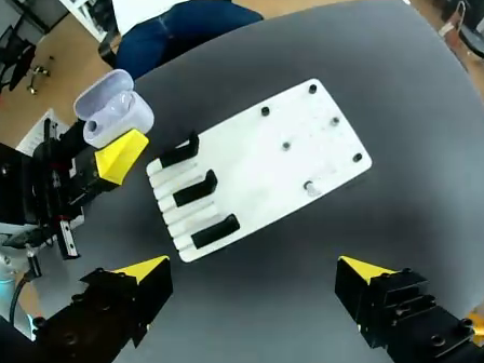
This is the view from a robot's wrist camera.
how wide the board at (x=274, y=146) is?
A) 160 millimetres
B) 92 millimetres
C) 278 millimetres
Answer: A)
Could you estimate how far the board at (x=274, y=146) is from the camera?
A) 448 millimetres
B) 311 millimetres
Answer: B)
